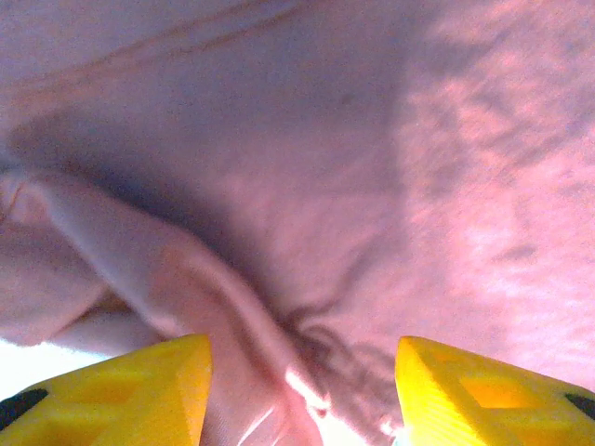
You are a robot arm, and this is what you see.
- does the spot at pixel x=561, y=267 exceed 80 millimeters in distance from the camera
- Yes
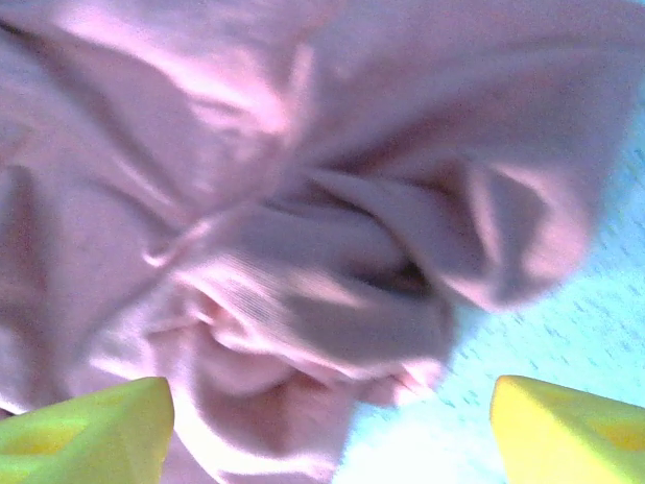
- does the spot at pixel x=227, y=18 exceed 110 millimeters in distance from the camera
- Yes
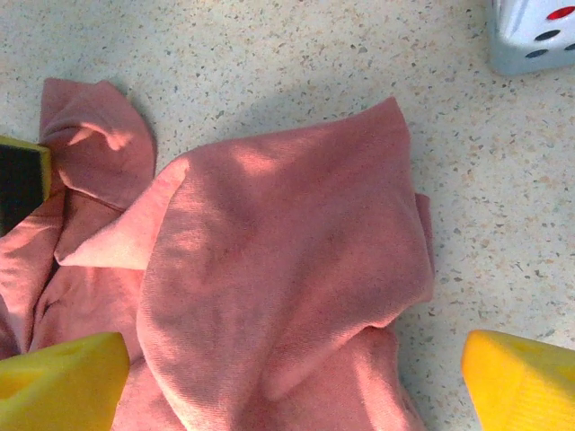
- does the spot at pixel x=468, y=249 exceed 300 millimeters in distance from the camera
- No
